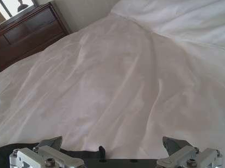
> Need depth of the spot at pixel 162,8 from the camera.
68cm
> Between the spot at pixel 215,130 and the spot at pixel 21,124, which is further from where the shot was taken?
The spot at pixel 21,124
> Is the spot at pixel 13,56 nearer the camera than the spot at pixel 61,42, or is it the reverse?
The spot at pixel 61,42
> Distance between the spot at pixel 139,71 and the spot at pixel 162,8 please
31cm
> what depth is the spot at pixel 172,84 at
39cm
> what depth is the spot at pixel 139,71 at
49cm
